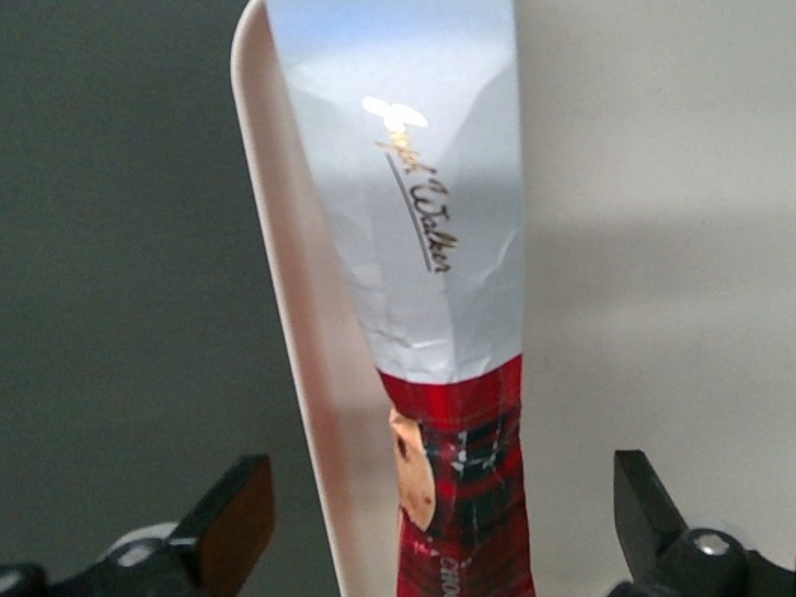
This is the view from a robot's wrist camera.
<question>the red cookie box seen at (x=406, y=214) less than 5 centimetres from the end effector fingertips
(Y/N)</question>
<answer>N</answer>
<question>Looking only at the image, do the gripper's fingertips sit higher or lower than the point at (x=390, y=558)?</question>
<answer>higher</answer>
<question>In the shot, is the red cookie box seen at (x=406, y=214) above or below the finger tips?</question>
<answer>above</answer>
